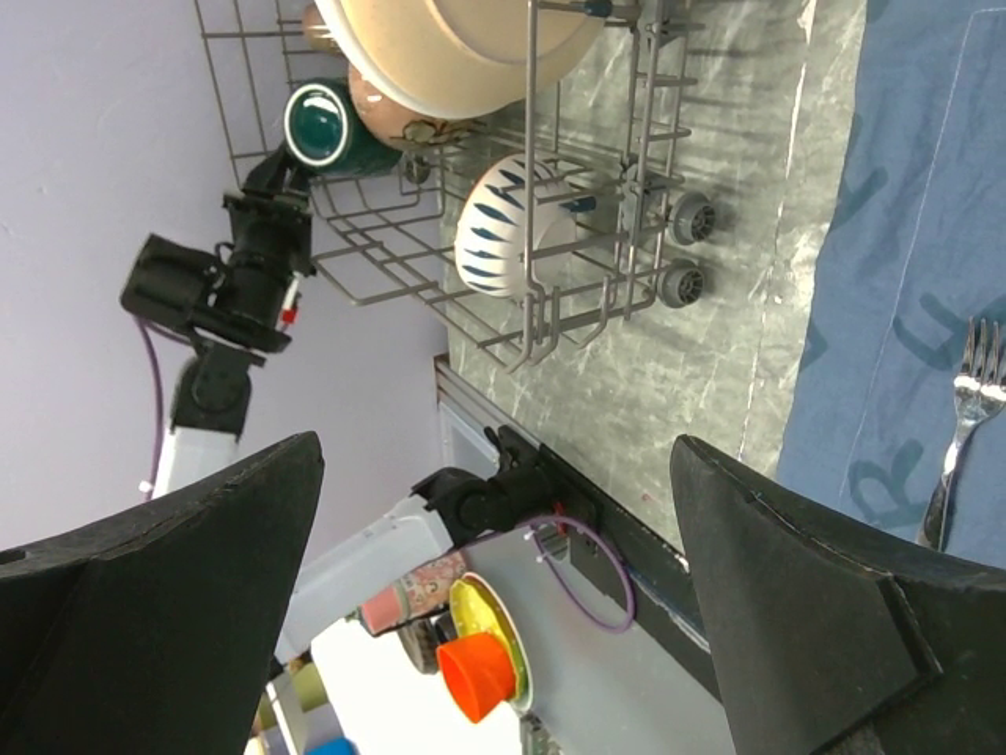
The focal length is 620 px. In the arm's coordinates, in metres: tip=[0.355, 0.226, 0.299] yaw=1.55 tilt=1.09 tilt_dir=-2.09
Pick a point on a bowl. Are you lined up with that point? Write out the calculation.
Bowl: pixel (448, 58)
Spot straight below the gripper: right of the image
Error right in the image ≈ -0.214 m
Error up in the image ≈ 0.094 m
Image right, in the arm's axes = (cos(yaw), sin(yaw)) = (cos(1.55), sin(1.55)) = (0.021, 1.000)
Image up, in the arm's axes = (-sin(yaw), cos(yaw)) = (-1.000, 0.021)
Move = error right × image right + error up × image up = -0.214 × (0.021, 1.000) + 0.094 × (-1.000, 0.021) = (-0.098, -0.212) m
New position = tip + move = (0.355, 0.226) + (-0.098, -0.212) = (0.257, 0.014) m
Distance to move = √((-0.098)² + (-0.212)²) = 0.234 m
Lined up (within 0.02 m)? 0.234 ≥ 0.02, so no
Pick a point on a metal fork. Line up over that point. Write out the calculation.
Metal fork: pixel (980, 384)
Spot straight below the gripper: right of the image
Error right in the image ≈ -0.008 m
Error up in the image ≈ -0.054 m
Image right, in the arm's axes = (cos(yaw), sin(yaw)) = (cos(1.55), sin(1.55)) = (0.021, 1.000)
Image up, in the arm's axes = (-sin(yaw), cos(yaw)) = (-1.000, 0.021)
Move = error right × image right + error up × image up = -0.008 × (0.021, 1.000) + (-0.054) × (-1.000, 0.021) = (0.054, -0.009) m
New position = tip + move = (0.355, 0.226) + (0.054, -0.009) = (0.409, 0.217) m
Distance to move = √(0.054² + (-0.009)²) = 0.055 m
Lined up to begin with (within 0.02 m)? 0.055 ≥ 0.02, so no
